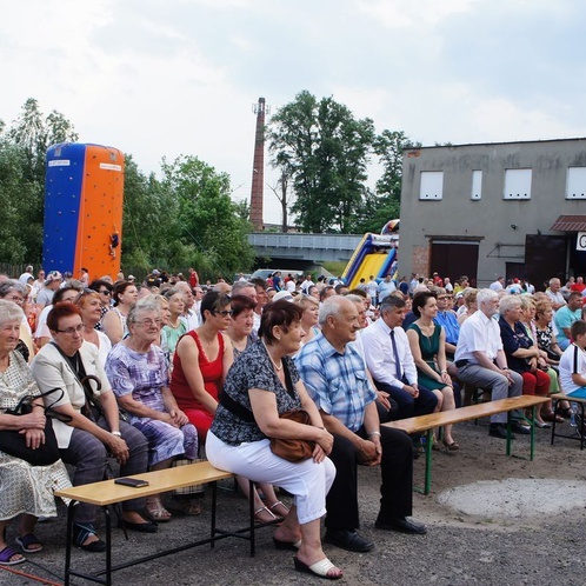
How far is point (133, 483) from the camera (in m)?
4.543
